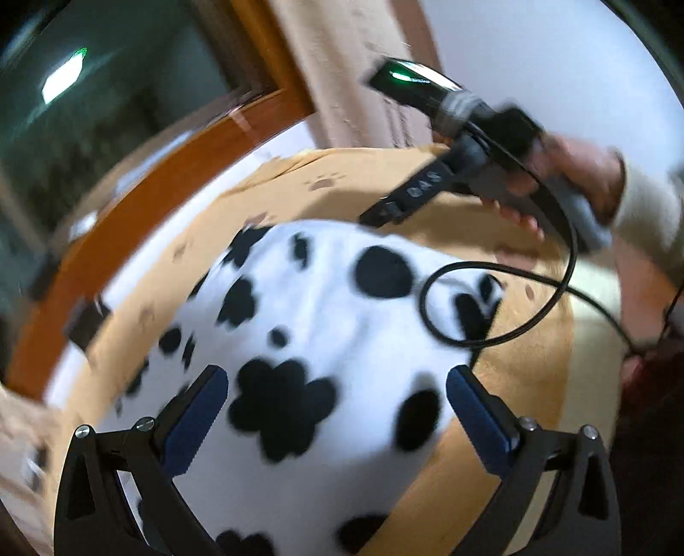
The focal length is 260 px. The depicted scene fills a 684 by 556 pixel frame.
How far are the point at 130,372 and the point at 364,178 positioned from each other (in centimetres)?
46.8

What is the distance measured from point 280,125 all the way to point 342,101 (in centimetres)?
21.0

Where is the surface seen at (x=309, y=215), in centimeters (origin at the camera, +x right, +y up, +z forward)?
(-4.1, 10.5, 36.0)

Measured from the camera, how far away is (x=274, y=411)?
0.15 metres

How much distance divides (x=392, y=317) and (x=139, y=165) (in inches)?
25.33

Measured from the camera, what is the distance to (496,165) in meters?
0.15

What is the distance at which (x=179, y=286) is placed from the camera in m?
0.37

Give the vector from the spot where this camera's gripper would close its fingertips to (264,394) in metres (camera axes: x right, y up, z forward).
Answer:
(-0.048, -0.033, 0.026)

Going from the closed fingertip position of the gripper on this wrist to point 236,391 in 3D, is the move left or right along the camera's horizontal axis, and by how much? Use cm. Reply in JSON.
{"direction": "left", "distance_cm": 7.1}

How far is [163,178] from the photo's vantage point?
0.43 metres

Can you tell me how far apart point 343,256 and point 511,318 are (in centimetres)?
13.7

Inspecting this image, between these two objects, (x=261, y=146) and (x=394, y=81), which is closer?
(x=394, y=81)

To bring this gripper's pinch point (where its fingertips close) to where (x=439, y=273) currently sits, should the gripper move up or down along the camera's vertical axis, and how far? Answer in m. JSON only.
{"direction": "up", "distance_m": 0.046}

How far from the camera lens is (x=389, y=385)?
0.14 metres

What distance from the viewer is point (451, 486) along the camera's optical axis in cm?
11.2

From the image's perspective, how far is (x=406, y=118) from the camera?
2.324 feet

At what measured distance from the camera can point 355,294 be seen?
6.95 inches

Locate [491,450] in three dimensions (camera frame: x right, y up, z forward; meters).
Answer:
(0.052, -0.054, 0.066)

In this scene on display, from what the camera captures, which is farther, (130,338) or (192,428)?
(130,338)

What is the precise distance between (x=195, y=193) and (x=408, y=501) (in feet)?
2.11

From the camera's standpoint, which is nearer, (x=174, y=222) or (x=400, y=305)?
(x=400, y=305)

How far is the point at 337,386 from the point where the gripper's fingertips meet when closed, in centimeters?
2.5

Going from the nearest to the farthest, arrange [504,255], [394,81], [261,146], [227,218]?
[394,81], [504,255], [227,218], [261,146]

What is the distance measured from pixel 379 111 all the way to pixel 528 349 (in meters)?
0.78

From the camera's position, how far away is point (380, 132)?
2.324 ft

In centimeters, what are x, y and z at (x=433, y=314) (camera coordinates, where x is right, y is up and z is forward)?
(5.7, -1.5, 15.3)

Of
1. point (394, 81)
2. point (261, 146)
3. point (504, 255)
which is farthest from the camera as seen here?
point (261, 146)
